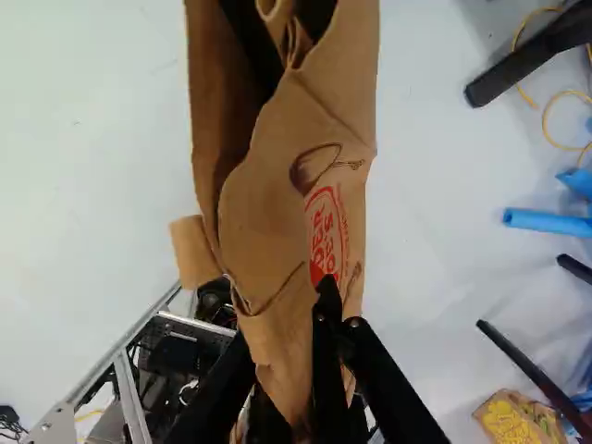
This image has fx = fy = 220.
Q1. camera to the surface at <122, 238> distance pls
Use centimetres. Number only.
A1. 75.3

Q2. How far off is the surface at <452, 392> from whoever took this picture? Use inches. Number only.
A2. 39.1

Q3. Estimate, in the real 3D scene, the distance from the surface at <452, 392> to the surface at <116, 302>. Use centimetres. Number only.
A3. 149.3

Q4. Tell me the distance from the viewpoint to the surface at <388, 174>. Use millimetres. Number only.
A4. 662

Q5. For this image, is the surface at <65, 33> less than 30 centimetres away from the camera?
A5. no

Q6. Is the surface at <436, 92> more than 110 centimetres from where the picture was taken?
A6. no

